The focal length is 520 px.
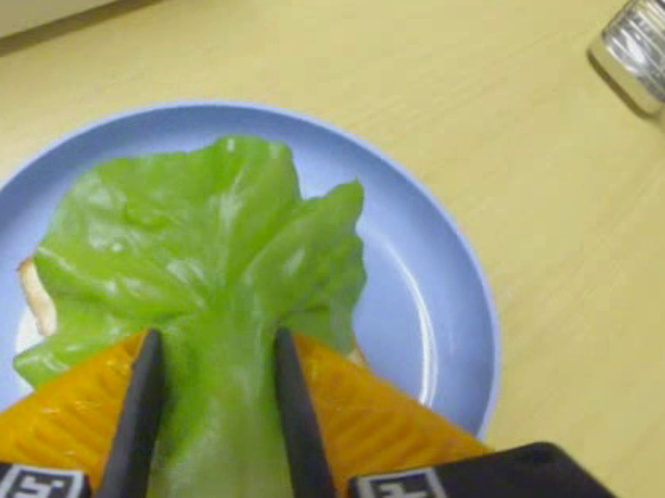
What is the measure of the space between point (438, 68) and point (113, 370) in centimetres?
25.6

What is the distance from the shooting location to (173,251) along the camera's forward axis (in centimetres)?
14.5

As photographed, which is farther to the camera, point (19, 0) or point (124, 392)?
point (19, 0)

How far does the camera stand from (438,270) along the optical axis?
0.208 meters

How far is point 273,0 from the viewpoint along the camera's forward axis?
26.9 centimetres

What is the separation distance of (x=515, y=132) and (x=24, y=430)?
28.4 cm

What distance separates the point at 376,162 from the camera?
19.8 cm

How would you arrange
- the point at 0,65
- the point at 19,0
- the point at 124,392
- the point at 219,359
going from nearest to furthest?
the point at 124,392 < the point at 219,359 < the point at 19,0 < the point at 0,65

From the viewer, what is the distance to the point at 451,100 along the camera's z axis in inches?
10.97

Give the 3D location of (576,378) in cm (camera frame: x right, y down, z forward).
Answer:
(12.9, 8.4, 24.6)

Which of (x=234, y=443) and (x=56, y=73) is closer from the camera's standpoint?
(x=234, y=443)

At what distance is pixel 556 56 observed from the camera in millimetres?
319

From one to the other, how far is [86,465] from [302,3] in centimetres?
28.9

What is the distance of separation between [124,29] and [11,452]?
0.239 m

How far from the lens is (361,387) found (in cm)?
12.0

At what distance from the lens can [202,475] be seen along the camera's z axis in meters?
0.112

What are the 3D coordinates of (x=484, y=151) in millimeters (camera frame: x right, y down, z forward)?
(85, -57, 273)

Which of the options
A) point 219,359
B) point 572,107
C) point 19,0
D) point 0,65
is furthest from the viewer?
point 572,107

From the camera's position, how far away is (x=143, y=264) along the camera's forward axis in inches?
5.61

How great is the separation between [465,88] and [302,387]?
9.28 inches

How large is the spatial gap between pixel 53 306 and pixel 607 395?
10.57 inches

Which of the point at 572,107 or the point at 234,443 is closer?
the point at 234,443

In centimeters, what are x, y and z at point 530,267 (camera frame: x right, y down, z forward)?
(10.3, 1.5, 25.8)
